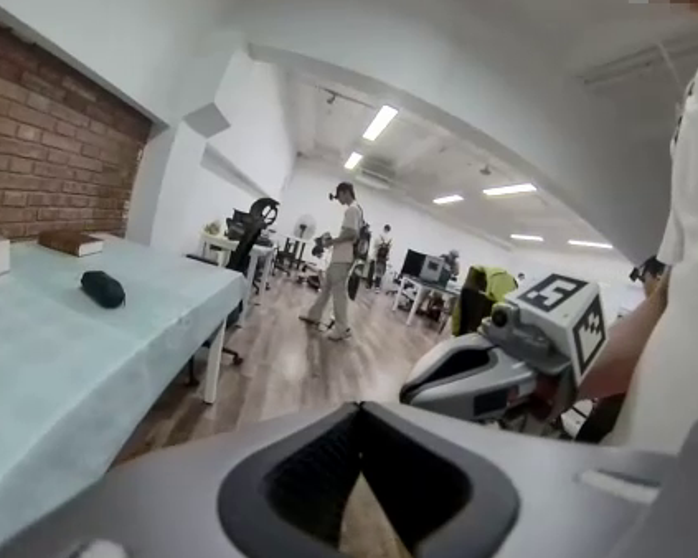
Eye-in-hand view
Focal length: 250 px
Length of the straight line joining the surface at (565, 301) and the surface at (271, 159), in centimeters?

415.6 cm

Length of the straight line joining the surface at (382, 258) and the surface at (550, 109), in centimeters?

385.2 cm

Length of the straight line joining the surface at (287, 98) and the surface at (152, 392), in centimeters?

416.4 cm

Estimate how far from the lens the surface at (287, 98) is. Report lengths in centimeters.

326.3 cm

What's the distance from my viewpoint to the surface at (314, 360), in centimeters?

206.0 cm

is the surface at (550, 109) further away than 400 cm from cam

No

